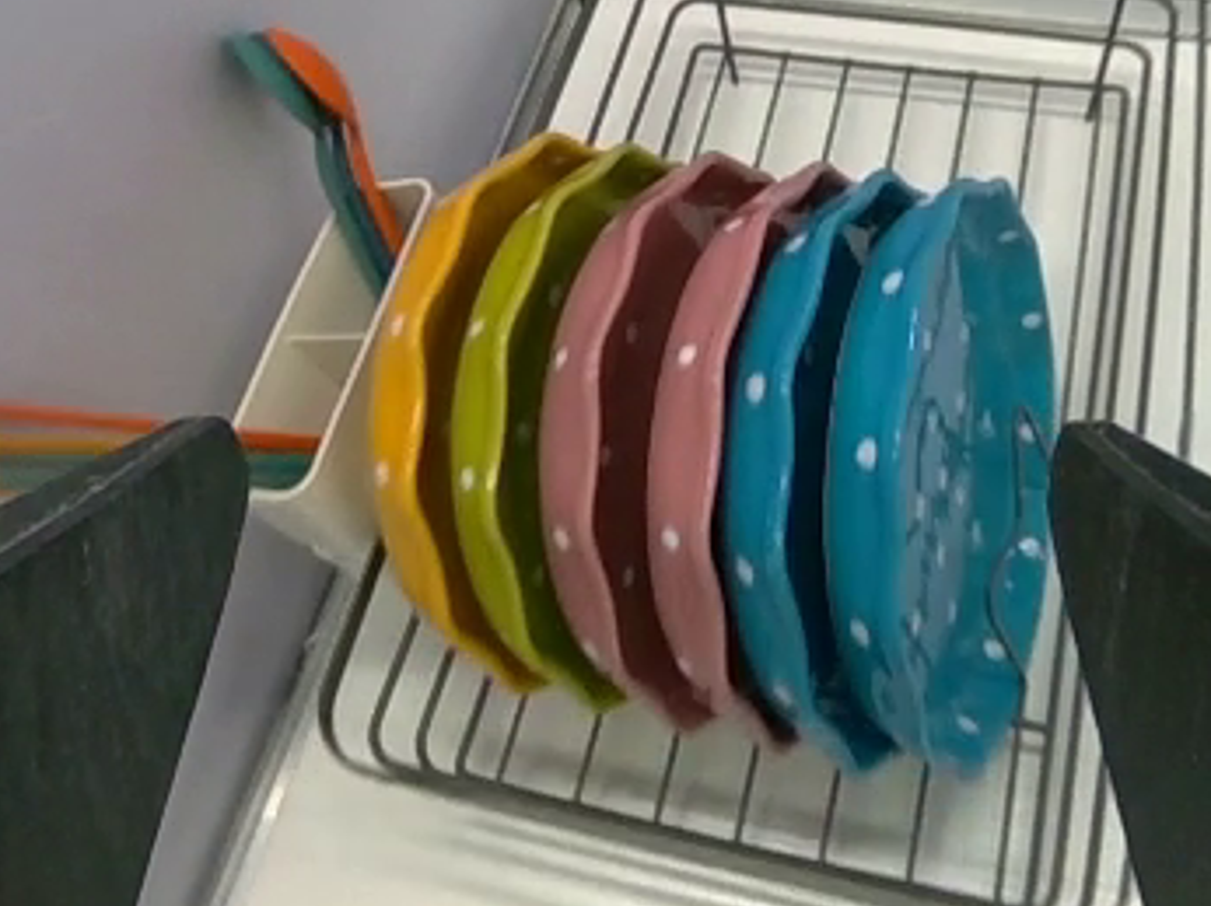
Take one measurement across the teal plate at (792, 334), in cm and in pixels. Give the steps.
Physical span: about 15.7 cm
Edge pixels: (800, 733), (826, 206)
Span in the image = sqrt((826 - 800)^2 + (733 - 206)^2) = 528 px
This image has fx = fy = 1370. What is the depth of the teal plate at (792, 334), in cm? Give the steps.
Distance = focal length * physical span / span in the image = 1370 * 15.7 / 528 = 40.7 cm
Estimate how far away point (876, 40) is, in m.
0.698
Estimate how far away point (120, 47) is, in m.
0.425
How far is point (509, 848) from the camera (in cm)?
50.5
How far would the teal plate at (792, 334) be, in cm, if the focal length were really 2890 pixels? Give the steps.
Distance = focal length * physical span / span in the image = 2890 * 15.7 / 528 = 85.9 cm
